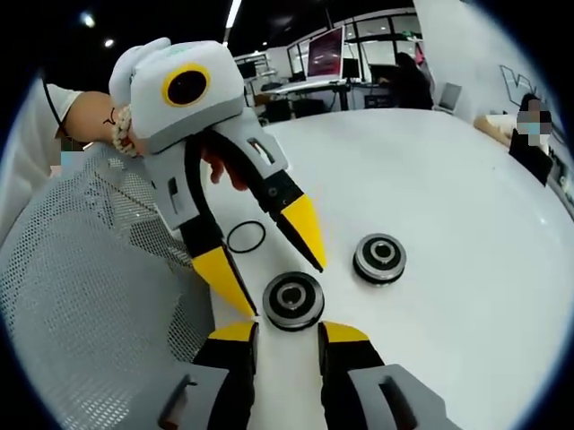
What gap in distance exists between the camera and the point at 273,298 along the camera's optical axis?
0.124m

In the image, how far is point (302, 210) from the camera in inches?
4.61

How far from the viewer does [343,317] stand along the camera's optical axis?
12.1cm

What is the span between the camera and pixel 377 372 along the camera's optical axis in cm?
4.6

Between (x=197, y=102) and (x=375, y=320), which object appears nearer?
(x=197, y=102)

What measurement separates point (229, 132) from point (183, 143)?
0.033 meters

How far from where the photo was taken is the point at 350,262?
153mm

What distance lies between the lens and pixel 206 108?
0.299ft

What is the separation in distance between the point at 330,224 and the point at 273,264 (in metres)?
0.069

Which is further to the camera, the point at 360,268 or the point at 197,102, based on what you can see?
the point at 360,268

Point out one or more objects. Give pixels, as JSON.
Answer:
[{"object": "loose black rubber ring", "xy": [247, 236]}]

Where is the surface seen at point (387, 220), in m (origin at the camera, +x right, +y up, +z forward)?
(0.101, 0.009, 0.176)

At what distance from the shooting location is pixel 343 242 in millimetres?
169

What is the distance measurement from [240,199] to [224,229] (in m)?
0.056

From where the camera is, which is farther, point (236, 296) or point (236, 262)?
point (236, 262)

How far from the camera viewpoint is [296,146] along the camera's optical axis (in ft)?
1.139

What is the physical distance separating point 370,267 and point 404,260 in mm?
28

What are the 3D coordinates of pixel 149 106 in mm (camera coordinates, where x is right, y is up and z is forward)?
(-77, 69, 67)
